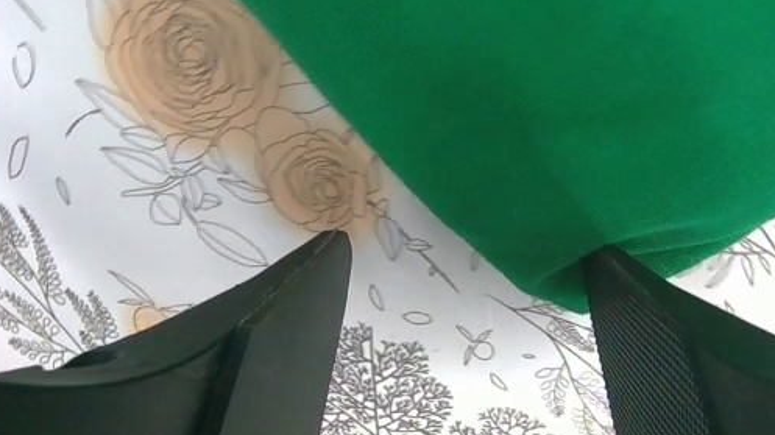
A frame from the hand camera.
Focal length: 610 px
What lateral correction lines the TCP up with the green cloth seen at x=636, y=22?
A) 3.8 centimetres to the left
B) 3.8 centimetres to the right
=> B
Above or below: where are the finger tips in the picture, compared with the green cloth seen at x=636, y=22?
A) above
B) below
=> B
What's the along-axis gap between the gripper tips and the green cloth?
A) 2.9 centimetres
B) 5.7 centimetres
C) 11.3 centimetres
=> A
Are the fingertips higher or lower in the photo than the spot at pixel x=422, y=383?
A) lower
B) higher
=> B
